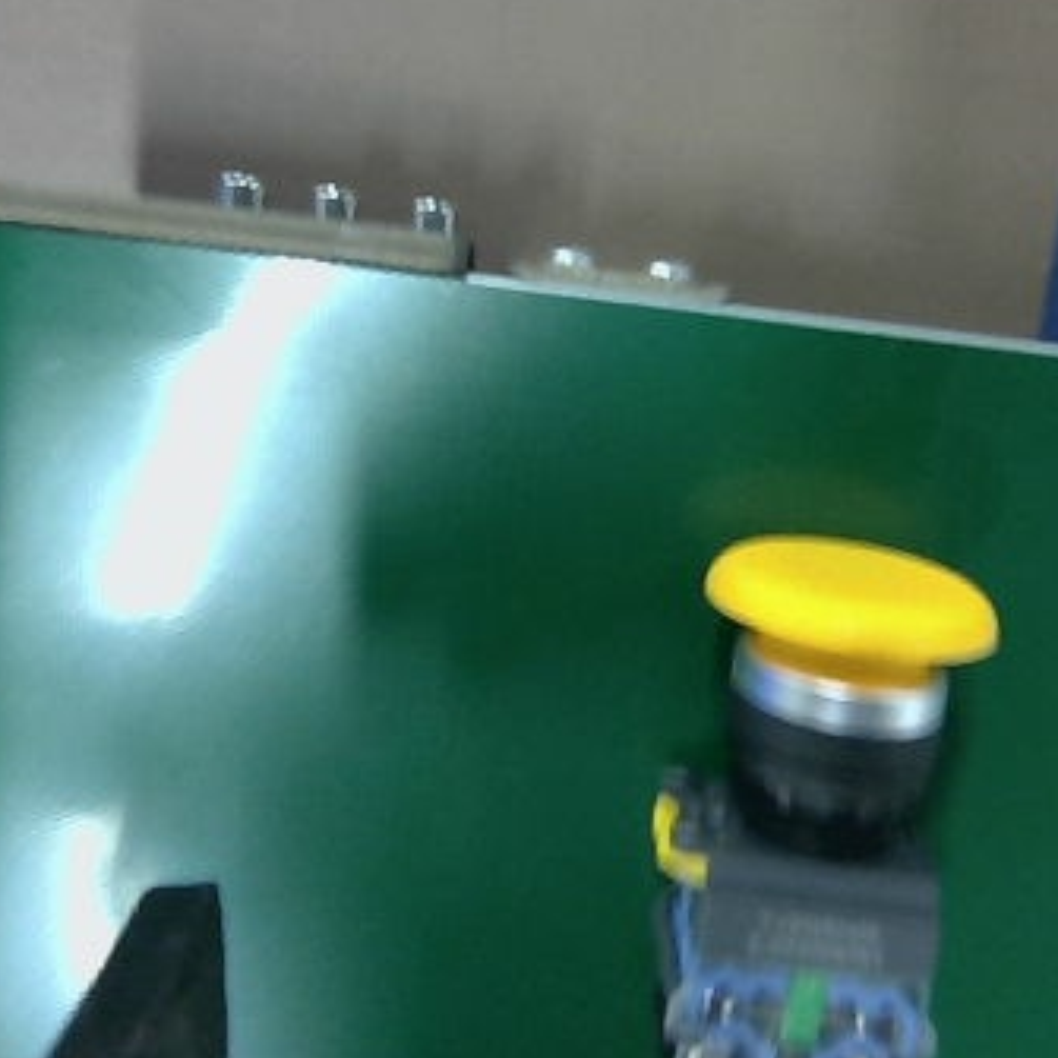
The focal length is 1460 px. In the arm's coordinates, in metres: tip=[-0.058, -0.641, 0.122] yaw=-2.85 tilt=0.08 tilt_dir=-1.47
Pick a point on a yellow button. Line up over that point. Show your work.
Yellow button: pixel (847, 611)
Where the gripper would land: (650, 753)
Gap right in the picture ≈ 0.028 m
Gap up in the picture ≈ 0.023 m
Picture right, in the arm's axes = (cos(yaw), sin(yaw)) = (cos(-2.85), sin(-2.85)) = (-0.958, -0.287)
Picture up, in the arm's axes = (-sin(yaw), cos(yaw)) = (0.287, -0.958)
Move = gap right × picture right + gap up × picture up = 0.028 × (-0.958, -0.287) + 0.023 × (0.287, -0.958) = (-0.020, -0.030) m
Goal = tip + move = (-0.058, -0.641) + (-0.020, -0.030) = (-0.078, -0.671) m
Distance to move = √((-0.020)² + (-0.030)²) = 0.036 m
Lined up before the move (within 0.02 m)? 0.036 ≥ 0.02, so no
